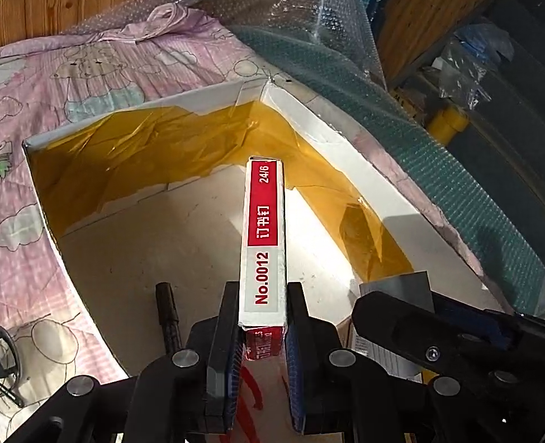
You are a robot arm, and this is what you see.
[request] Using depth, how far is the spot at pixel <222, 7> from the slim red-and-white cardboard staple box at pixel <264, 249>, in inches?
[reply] They're about 24.6 inches apart.
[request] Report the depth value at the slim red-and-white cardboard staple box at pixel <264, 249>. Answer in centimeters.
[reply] Somewhere near 11.2 centimeters.
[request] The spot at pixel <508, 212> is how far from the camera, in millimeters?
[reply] About 1208 millimeters from the camera.
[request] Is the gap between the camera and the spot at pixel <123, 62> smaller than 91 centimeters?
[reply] yes
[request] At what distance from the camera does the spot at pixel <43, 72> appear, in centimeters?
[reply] It's roughly 37.7 centimeters from the lens.
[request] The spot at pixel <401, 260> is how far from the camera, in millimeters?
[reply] Looks like 275 millimeters.
